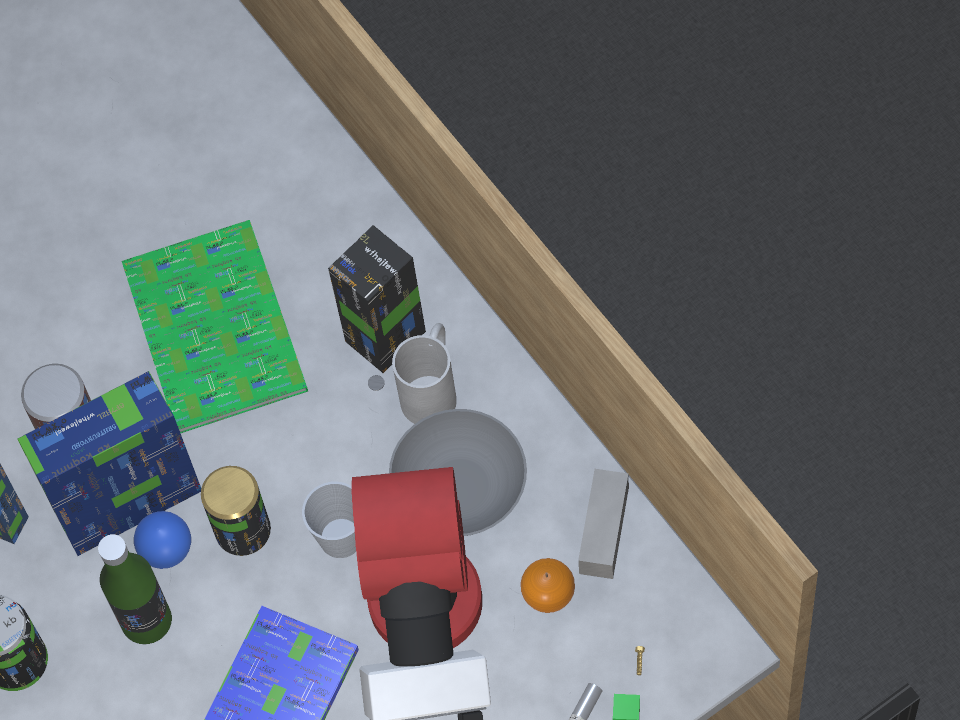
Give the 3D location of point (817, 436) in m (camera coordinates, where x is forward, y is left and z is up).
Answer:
(4.205, -0.486, -0.110)

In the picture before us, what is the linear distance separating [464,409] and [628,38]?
1.238 meters

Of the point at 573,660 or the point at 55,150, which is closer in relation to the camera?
the point at 573,660

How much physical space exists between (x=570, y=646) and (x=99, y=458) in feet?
1.895

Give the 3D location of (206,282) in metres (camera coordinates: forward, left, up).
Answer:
(3.551, 0.332, 0.094)

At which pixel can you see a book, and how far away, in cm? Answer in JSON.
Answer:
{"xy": [214, 326], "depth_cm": 352.5}

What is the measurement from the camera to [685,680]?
3.315 m

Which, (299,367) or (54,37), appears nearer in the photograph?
(299,367)

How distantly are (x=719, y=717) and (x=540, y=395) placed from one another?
0.608 m

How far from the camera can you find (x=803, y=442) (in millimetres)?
4202

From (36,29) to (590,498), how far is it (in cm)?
97.6

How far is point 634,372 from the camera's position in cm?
320.5

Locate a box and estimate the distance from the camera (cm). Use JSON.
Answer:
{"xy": [111, 462], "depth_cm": 326.6}

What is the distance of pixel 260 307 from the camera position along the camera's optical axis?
3533 mm

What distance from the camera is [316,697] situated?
3315 mm

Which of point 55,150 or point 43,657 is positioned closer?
point 43,657

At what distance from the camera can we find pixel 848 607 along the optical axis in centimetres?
409.3

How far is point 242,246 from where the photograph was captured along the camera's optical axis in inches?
140.52

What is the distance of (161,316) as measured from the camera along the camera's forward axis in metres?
3.535
